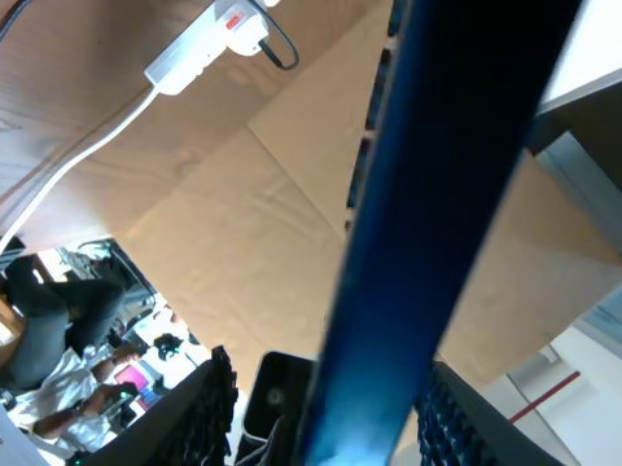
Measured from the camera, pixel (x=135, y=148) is 65.4cm away.
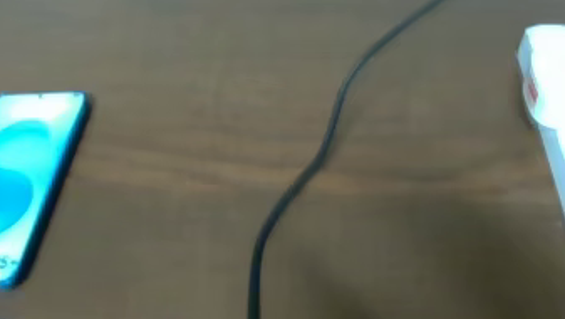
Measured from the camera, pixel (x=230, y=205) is 33.9cm away.
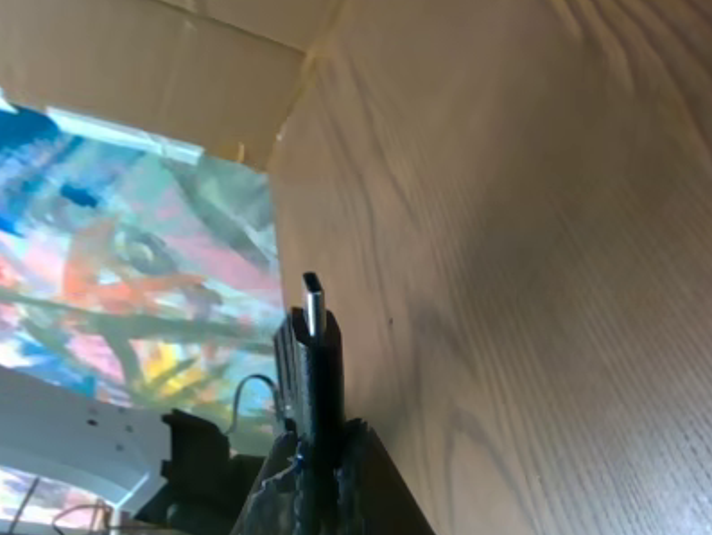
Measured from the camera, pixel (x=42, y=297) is 105.9cm away.
